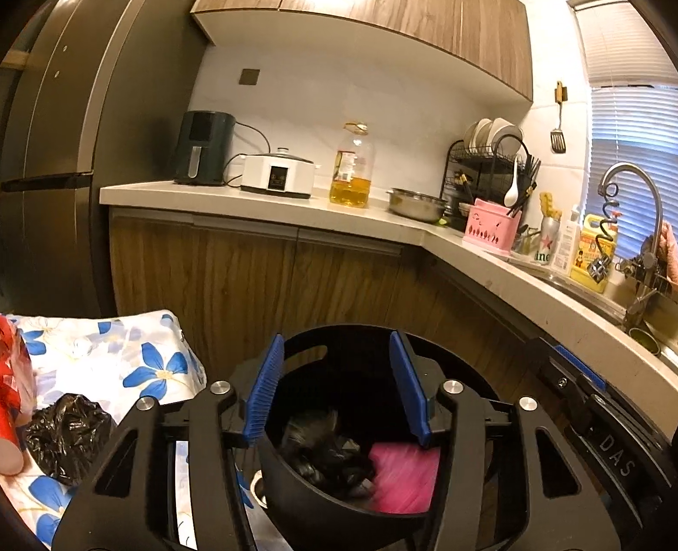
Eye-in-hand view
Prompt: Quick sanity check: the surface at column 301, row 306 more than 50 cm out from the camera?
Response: yes

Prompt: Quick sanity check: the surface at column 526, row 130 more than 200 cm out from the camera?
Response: no

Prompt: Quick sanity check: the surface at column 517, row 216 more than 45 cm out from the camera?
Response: yes

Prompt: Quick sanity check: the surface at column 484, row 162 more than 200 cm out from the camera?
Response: no

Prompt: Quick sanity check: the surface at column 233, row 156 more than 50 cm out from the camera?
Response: yes

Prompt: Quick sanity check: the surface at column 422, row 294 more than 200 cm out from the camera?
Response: no

